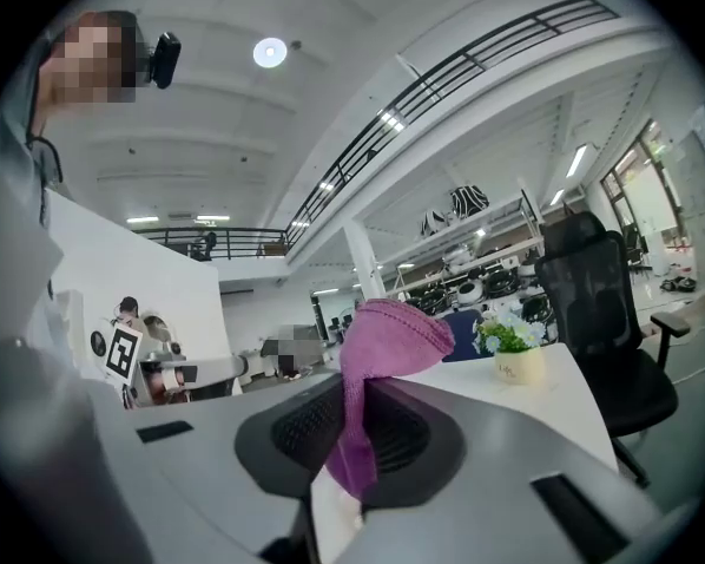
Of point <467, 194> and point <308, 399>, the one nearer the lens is point <308, 399>.
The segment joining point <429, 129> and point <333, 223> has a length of 2.0 m.
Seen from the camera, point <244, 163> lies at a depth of 4.1 m.
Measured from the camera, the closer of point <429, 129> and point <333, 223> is point <429, 129>.
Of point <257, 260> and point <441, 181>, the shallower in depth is point <441, 181>.
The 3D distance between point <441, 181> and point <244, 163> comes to 5.1 m.
